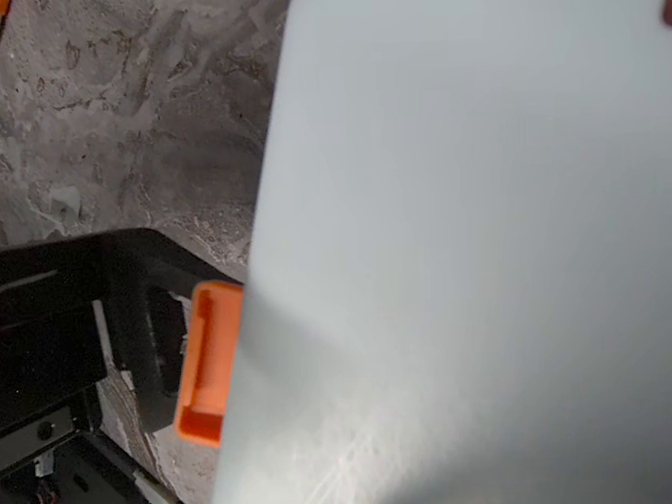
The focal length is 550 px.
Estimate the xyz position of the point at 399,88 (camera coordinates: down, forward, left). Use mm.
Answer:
(-26, 98, -12)

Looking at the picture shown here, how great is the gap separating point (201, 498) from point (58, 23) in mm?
282

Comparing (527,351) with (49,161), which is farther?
(49,161)

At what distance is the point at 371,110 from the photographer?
10.1cm

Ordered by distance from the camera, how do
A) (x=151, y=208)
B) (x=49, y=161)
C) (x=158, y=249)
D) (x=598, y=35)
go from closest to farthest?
(x=598, y=35) < (x=158, y=249) < (x=151, y=208) < (x=49, y=161)

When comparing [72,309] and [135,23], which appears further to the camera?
[135,23]

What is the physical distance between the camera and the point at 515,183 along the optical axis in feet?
0.284

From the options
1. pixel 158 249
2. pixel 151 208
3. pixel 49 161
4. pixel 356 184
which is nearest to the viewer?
pixel 356 184

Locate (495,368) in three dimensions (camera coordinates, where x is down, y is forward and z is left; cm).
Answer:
(1.8, 8.7, -2.7)

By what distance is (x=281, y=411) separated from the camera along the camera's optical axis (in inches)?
4.31

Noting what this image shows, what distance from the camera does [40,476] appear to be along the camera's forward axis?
0.368 metres

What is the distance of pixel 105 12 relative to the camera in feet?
1.180

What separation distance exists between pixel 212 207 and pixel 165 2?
0.110 m

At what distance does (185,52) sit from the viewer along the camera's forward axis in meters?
0.329

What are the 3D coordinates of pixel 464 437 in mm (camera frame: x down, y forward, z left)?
(30, 90, -22)

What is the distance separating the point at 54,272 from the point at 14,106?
0.836ft

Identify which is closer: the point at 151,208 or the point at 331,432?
the point at 331,432

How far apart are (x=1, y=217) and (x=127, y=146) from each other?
0.122 m

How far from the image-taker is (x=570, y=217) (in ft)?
0.269

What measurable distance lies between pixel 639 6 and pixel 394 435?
2.99 inches

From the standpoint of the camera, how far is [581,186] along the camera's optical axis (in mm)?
81

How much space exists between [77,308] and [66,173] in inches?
7.89

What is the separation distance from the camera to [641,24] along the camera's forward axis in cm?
7.8
